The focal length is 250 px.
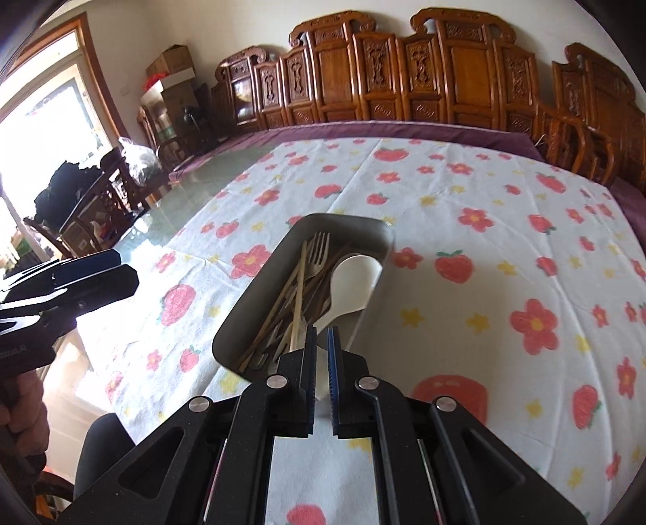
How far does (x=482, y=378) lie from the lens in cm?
17.7

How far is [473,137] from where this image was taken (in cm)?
74.9

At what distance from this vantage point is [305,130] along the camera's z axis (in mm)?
1159

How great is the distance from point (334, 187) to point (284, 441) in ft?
1.337

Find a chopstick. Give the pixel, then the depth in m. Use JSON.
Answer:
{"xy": [299, 290], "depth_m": 0.278}

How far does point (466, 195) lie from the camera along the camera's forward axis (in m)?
0.351

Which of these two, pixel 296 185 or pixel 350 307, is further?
pixel 296 185

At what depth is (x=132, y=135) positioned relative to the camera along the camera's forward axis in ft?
4.423

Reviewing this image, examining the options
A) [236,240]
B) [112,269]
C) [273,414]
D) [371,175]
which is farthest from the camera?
[371,175]

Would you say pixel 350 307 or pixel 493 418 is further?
pixel 350 307

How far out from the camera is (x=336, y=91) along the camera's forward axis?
1.080 m

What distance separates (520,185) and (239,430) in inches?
21.14

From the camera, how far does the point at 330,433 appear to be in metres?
0.182

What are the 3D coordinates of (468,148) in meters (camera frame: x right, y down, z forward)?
(0.356, -0.300, 0.470)

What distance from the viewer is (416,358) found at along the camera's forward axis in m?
0.210

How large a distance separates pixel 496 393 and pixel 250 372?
0.242 meters

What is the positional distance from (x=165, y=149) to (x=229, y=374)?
67.59 inches

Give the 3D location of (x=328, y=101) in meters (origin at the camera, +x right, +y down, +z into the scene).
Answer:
(0.040, -0.938, 1.137)
